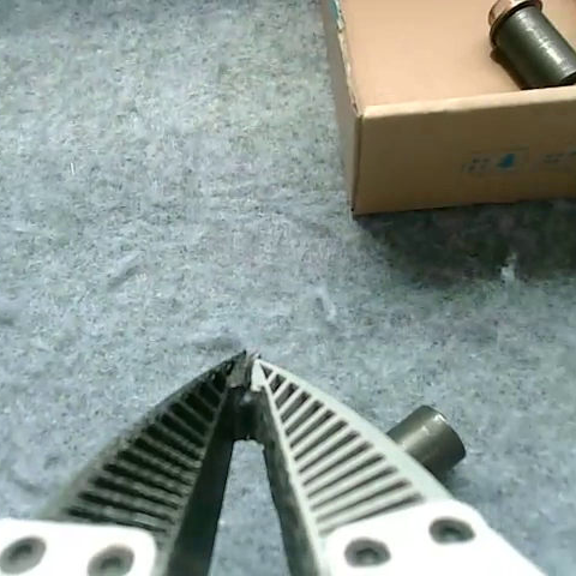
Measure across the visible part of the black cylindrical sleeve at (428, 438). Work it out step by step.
True size ≈ 1.7 cm
Edges: (407, 417), (454, 464)
Size in the image = √((454 − 407)² + (464 − 417)²) = 66 px
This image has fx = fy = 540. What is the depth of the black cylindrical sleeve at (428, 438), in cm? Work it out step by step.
Distance from the camera = focal length × true size / size in the image = 540 × 1.7 / 66 = 13.9 cm
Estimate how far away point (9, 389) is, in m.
0.178
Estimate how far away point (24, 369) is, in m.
0.180
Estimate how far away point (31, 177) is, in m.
0.212
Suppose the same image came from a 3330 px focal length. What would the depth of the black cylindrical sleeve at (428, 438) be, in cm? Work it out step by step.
Distance from the camera = focal length × true size / size in the image = 3330 × 1.7 / 66 = 85.8 cm
